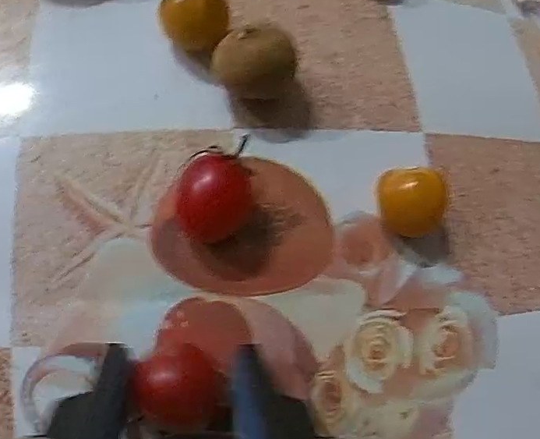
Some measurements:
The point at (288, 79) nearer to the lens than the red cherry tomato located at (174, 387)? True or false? false
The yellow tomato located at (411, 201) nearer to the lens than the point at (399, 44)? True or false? true
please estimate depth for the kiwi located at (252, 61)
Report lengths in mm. 129 millimetres
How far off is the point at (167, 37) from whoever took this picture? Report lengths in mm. 141 millimetres
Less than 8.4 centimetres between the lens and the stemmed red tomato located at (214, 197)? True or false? false
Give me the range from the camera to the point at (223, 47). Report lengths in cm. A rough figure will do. 13 centimetres
